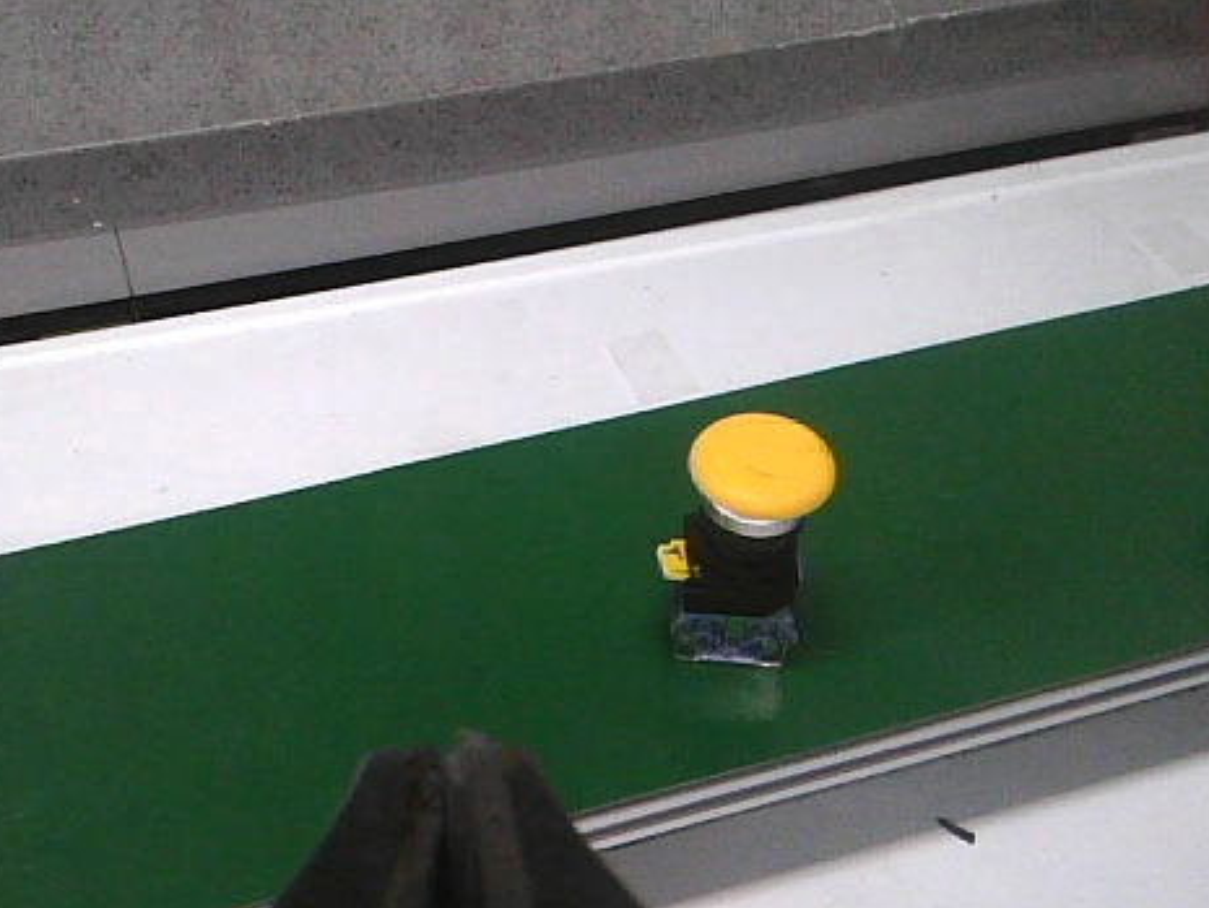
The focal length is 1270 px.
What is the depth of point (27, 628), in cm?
40.0
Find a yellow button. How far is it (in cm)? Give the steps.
Location: (760, 467)
Endpoints: (690, 467), (835, 467)
Size in pixels = 835 - 690 = 145 px
Actual size ≈ 3.8 cm
Distance = focal length × actual size / size in pixels = 1270 × 3.8 / 145 = 33.3 cm
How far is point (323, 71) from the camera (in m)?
0.574
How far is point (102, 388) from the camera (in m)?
0.577
